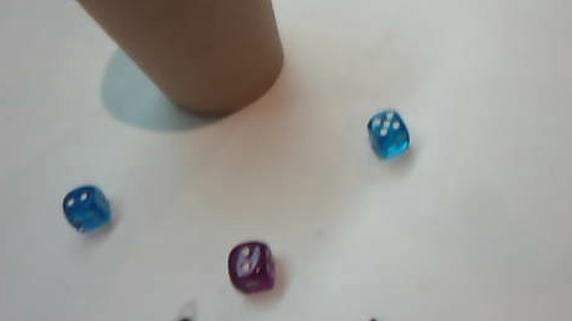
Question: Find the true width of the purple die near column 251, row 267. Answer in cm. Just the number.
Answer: 1.3

